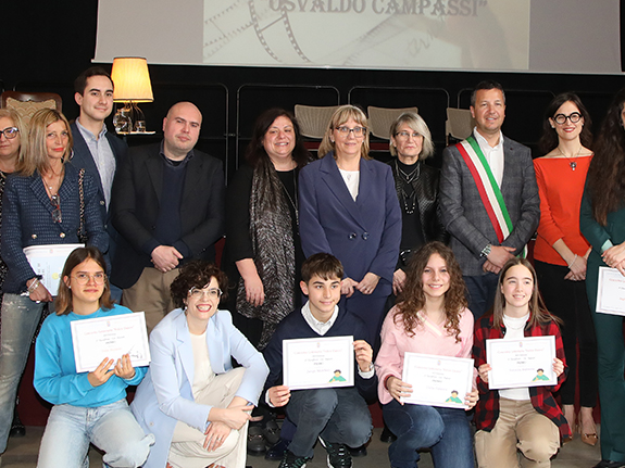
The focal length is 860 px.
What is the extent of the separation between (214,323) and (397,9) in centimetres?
495

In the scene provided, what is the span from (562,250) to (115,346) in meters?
1.78

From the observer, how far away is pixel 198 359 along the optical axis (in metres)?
3.43

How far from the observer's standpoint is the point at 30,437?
13.4 feet

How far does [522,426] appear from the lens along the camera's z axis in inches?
128

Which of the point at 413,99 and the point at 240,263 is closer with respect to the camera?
the point at 240,263

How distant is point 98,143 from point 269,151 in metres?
0.80

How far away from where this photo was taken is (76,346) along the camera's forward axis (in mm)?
3235

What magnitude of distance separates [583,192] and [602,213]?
269mm

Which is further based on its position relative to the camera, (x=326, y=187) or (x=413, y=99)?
(x=413, y=99)

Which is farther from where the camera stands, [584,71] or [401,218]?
[584,71]

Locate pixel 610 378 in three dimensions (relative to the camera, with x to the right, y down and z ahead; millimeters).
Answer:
(1159, 565, 3250)

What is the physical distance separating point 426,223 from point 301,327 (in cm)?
83

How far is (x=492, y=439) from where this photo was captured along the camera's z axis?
3.23 meters

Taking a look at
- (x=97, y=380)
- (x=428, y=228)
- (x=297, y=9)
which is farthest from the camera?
(x=297, y=9)

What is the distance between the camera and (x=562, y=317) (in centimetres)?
356

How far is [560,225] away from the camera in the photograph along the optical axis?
3580 millimetres

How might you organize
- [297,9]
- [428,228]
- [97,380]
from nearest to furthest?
[97,380], [428,228], [297,9]

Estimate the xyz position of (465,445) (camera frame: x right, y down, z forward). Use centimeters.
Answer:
(58, 80, 324)

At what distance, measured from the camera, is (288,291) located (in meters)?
3.63

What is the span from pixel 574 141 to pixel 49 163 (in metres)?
2.13

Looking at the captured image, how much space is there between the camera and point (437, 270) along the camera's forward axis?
325 cm

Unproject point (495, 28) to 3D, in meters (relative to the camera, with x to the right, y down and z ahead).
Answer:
(1.66, -1.87, 7.69)
